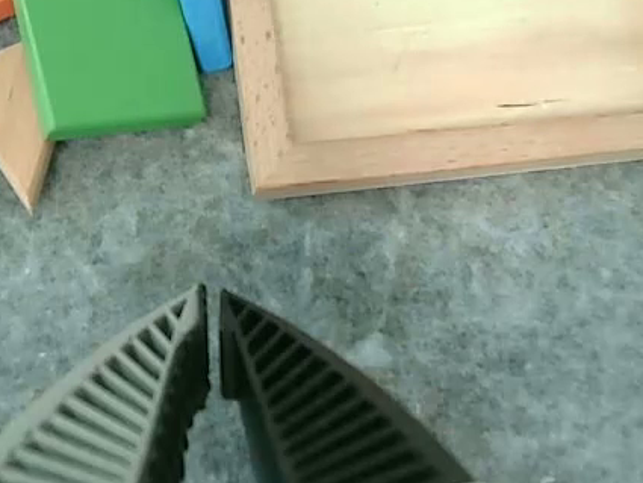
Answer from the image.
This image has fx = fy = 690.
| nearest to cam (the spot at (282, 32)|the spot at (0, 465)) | spot at (0, 465) |
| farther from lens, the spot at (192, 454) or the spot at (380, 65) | spot at (380, 65) |
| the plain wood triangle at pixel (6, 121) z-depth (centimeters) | 14.7 |
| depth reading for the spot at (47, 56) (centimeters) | 14.2 |
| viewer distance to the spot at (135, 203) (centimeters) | 15.3 |
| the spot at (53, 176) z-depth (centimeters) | 15.1 |
